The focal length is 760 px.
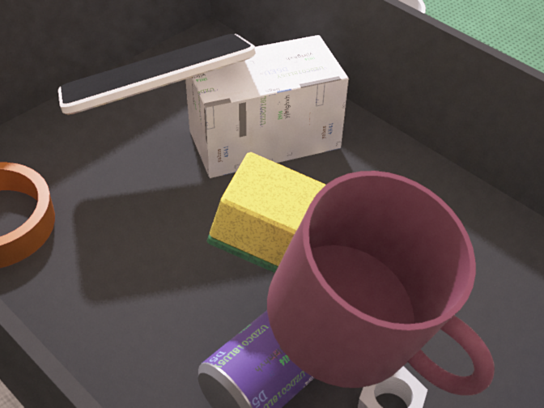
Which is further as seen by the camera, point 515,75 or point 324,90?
point 324,90

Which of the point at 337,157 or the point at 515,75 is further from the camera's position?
the point at 337,157

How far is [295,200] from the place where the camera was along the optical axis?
48.8cm

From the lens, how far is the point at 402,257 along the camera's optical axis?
448 mm

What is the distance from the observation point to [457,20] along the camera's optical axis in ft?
7.352

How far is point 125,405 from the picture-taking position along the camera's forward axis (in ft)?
1.632

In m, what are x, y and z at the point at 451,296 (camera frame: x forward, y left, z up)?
(0.397, -0.093, -0.048)

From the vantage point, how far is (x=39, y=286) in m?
0.562

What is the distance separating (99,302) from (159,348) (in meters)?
0.061

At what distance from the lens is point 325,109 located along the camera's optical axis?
0.632 metres

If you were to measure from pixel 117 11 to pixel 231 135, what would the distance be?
193 mm

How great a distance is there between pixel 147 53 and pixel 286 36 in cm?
14.2

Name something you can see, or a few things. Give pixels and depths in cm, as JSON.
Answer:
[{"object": "phone", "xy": [154, 73], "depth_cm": 57.8}, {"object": "box", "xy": [269, 106], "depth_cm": 60.9}, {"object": "mug", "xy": [382, 276], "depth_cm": 45.8}]

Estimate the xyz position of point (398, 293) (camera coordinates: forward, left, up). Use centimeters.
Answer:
(45.4, -7.6, -5.3)

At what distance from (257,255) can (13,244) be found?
0.646 feet

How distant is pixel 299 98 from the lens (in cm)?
61.3

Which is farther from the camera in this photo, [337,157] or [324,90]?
[337,157]

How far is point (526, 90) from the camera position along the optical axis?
56.7 centimetres
